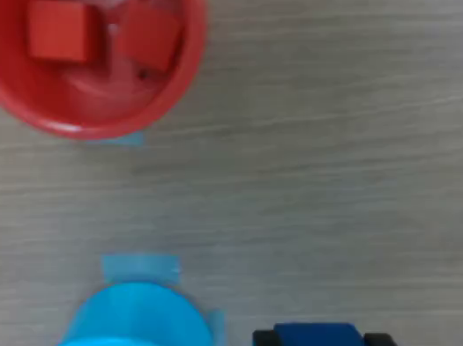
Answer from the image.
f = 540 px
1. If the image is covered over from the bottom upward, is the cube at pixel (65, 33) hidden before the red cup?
no
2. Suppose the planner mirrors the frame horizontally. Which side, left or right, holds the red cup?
right
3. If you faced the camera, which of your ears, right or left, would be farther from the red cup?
left
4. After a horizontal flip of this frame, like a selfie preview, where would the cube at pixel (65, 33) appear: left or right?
right
